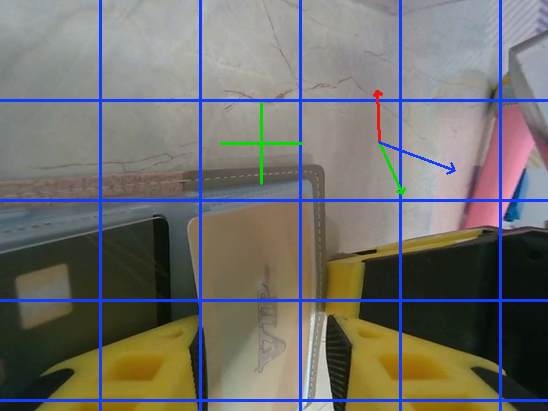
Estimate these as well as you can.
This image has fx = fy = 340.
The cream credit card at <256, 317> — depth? About 10.0cm
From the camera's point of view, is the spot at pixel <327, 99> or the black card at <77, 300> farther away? The spot at pixel <327, 99>
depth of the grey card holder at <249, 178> About 11.1cm
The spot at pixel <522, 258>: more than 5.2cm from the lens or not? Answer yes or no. Yes
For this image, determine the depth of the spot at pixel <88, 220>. About 7.6cm
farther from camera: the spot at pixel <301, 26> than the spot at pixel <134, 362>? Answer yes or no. Yes
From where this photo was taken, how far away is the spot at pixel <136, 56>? About 8.1cm
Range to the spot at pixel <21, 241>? About 6.7cm
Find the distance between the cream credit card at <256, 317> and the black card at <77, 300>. About 4.8cm
